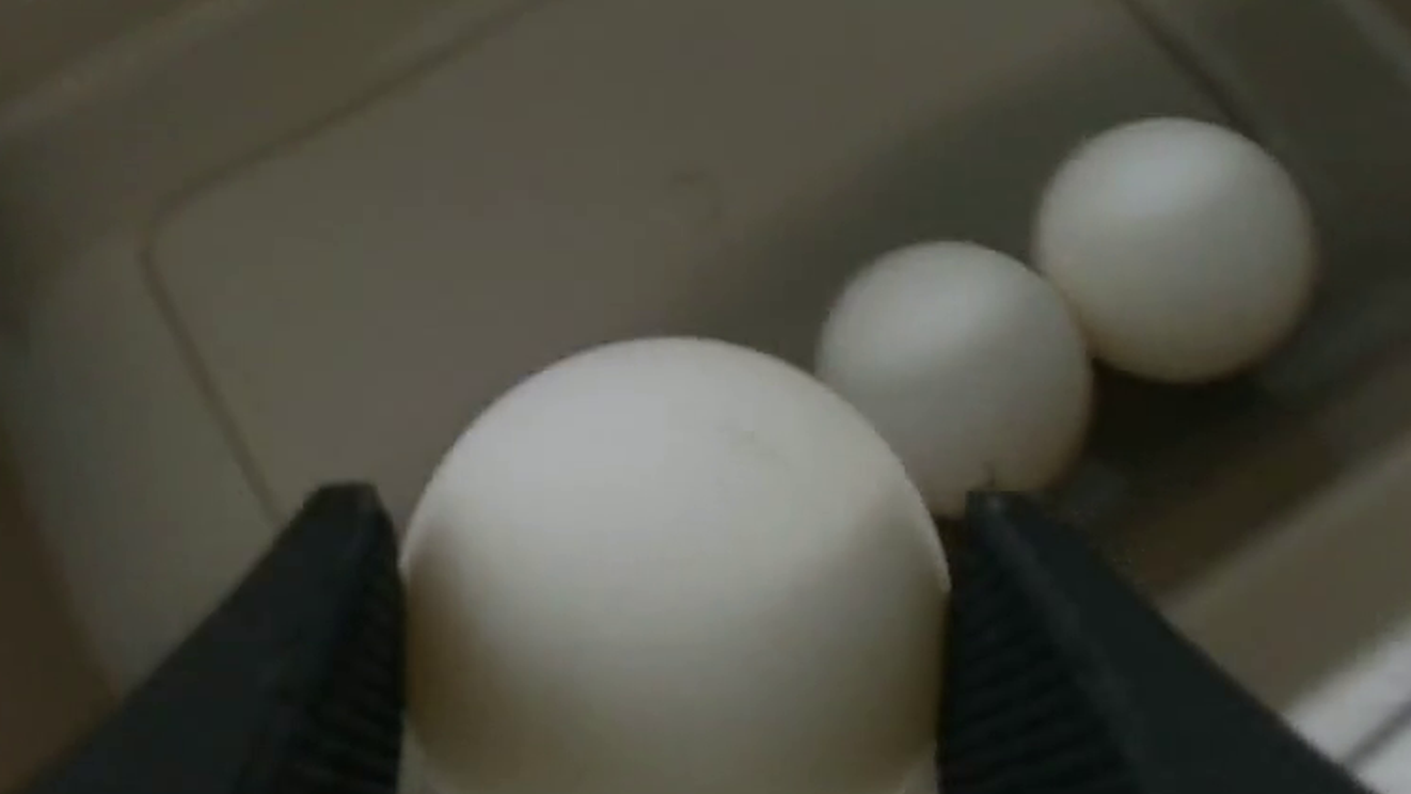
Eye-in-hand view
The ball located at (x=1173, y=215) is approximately 3.8 cm in width.
